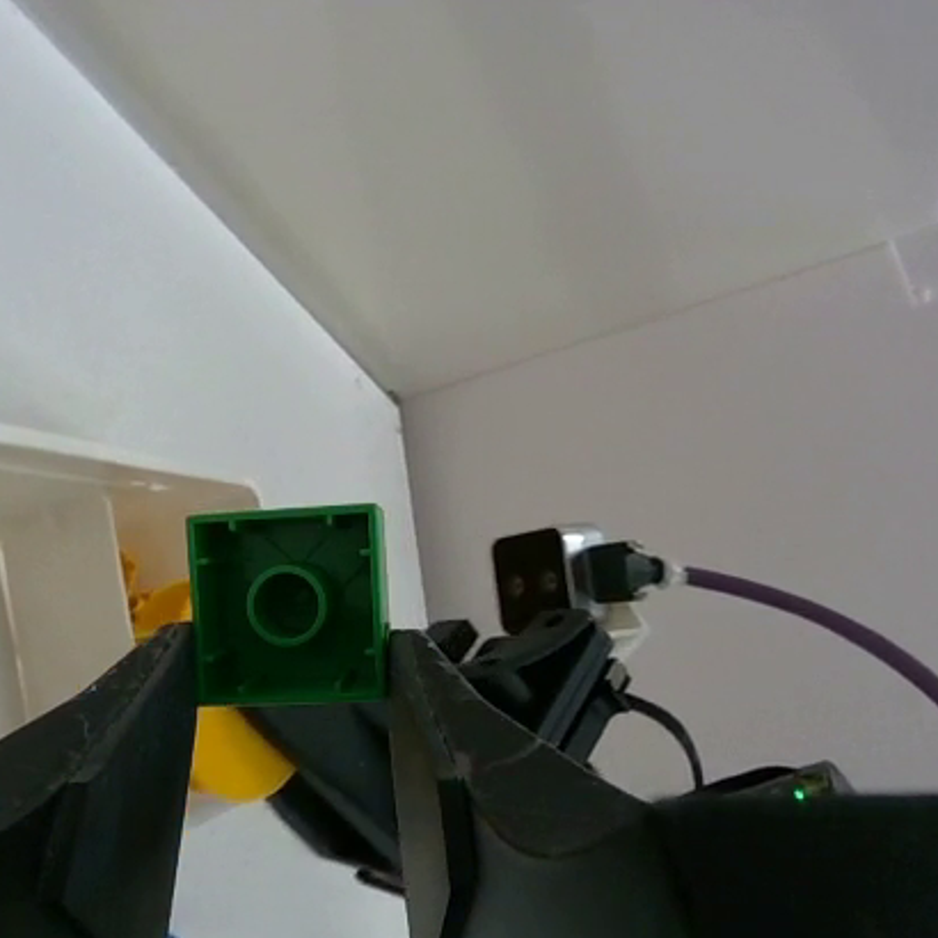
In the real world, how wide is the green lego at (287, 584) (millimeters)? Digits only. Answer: 31
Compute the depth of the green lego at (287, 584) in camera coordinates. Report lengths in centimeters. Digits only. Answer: 14.9
